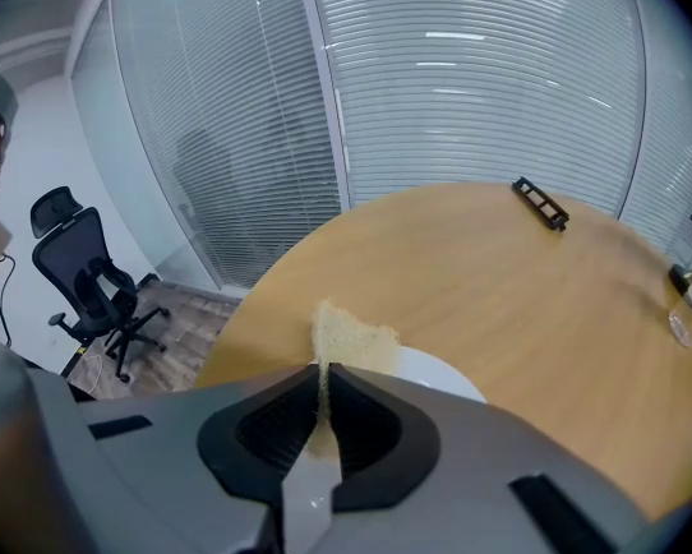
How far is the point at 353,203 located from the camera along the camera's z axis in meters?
0.643

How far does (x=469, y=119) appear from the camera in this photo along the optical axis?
388mm

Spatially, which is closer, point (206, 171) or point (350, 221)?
point (350, 221)

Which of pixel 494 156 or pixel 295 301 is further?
pixel 494 156

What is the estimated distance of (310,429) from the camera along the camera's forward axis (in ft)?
0.308

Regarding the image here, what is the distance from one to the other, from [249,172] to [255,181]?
0.147 feet

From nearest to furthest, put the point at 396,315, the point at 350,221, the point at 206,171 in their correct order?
1. the point at 396,315
2. the point at 350,221
3. the point at 206,171

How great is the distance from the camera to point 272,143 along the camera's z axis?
0.567m

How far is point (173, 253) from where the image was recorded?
118.8 centimetres

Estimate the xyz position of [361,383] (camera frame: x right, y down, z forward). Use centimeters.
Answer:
(0.8, 5.1, 8.6)

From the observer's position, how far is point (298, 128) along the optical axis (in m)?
0.519

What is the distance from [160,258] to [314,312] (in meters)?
2.027

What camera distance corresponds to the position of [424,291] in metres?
0.190

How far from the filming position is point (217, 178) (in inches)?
27.60

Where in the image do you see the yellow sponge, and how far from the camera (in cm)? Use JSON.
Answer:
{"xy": [351, 333], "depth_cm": 13.6}

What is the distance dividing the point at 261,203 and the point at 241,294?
2.452 ft

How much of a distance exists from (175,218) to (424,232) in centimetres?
139.0

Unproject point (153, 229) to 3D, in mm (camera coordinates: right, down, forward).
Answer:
(-1481, -368, 1061)
